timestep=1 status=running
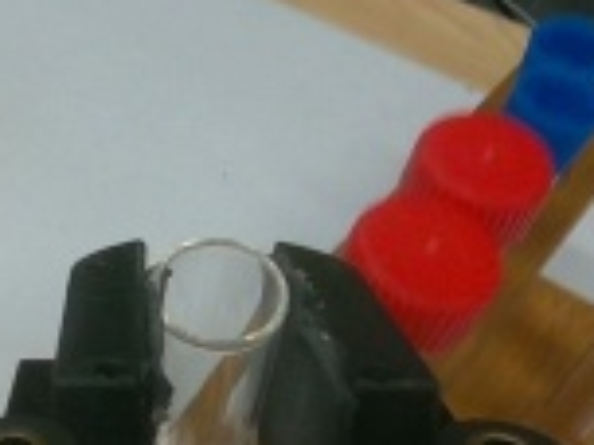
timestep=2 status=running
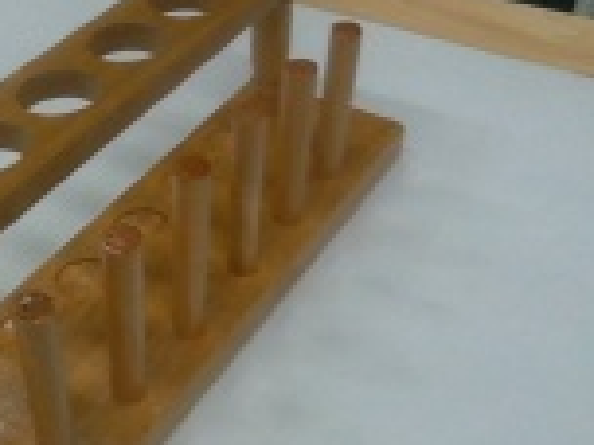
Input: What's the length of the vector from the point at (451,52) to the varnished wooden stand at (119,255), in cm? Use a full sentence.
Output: The segment joining the point at (451,52) and the varnished wooden stand at (119,255) has a length of 26.8cm.
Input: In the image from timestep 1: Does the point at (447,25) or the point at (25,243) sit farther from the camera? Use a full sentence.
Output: Of the point at (447,25) and the point at (25,243), the one farther from the camera is the point at (447,25).
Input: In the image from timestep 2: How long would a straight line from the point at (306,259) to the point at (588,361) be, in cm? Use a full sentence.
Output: distance from the point at (306,259) to the point at (588,361) is roughly 8.9cm
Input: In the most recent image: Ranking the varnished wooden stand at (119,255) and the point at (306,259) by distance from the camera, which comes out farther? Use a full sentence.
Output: When the varnished wooden stand at (119,255) and the point at (306,259) are compared by camera distance, the farther is the point at (306,259).
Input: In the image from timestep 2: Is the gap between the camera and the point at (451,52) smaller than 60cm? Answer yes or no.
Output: Yes
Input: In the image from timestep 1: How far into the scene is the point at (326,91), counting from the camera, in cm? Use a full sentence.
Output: The point at (326,91) sits 36.9cm from the camera.
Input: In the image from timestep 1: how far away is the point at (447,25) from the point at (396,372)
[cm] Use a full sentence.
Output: distance from the point at (396,372) to the point at (447,25) is roughly 40.2cm
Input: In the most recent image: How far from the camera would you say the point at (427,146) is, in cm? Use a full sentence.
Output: Seen from the camera, the point at (427,146) lies at a depth of 35.9cm.
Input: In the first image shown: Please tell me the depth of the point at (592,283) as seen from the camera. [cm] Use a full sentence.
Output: From where the picture was taken, the point at (592,283) is about 31.3cm away.
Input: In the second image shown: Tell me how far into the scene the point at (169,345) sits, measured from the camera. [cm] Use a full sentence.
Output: From where the picture was taken, the point at (169,345) is about 24.5cm away.
